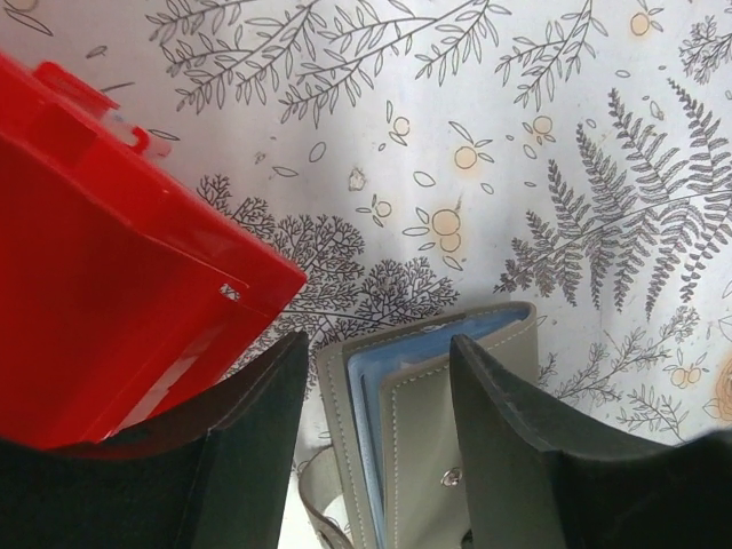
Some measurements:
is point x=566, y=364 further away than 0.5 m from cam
Nope.
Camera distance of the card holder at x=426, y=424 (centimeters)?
The distance between the lens and the card holder at x=426, y=424 is 16.0 cm.
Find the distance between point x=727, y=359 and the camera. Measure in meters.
The camera is separated from point x=727, y=359 by 0.237 m.
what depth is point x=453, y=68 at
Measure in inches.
The range from the camera to point x=453, y=68 is 6.6 in.
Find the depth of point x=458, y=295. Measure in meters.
The z-distance from the camera to point x=458, y=295 is 0.186 m.
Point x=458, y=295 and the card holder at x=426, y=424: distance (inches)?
The distance separating point x=458, y=295 and the card holder at x=426, y=424 is roughly 2.0 in.
